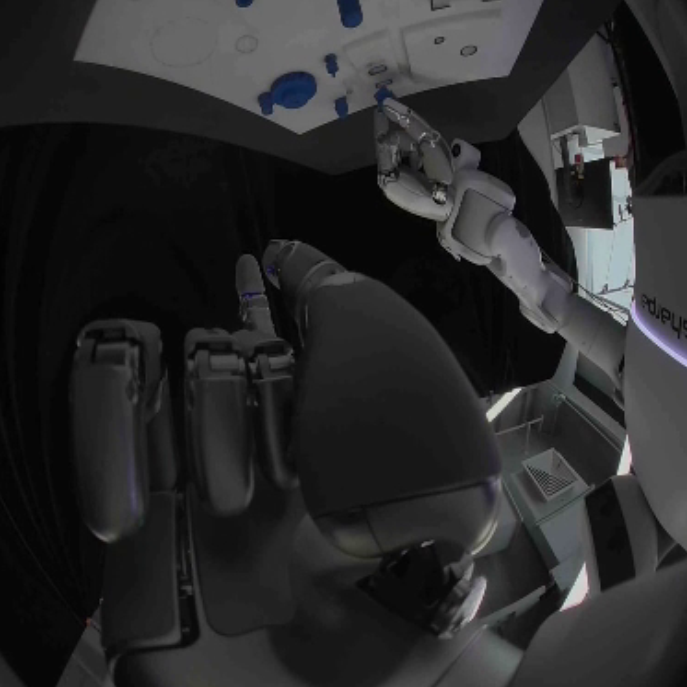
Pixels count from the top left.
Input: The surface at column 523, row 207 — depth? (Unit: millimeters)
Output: 1223 mm.
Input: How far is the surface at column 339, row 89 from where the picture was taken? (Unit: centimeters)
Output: 28.1 cm.
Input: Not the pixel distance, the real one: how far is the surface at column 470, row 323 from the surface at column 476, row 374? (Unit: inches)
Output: 9.7 in.
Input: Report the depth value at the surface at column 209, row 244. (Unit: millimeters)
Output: 677 mm.
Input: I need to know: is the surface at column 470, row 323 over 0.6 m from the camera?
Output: Yes.
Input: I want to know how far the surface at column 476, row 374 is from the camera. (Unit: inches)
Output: 50.6 in.
